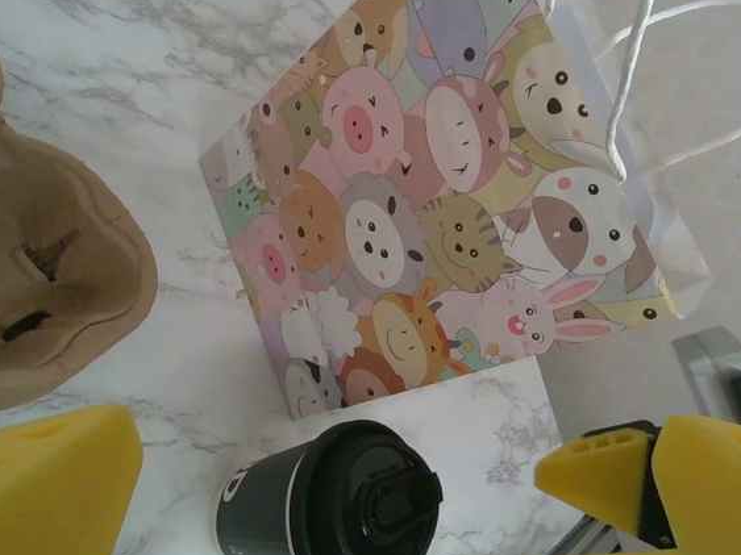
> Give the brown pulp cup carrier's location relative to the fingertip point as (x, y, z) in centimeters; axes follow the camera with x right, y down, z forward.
(-16.4, -3.2, 16.0)
